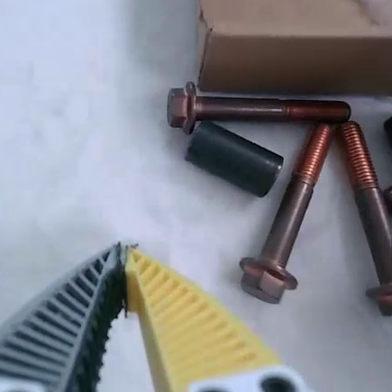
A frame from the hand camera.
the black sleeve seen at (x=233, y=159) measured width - 1.7 cm
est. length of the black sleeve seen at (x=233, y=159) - 3.5 cm
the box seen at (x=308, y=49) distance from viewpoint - 14.8 cm
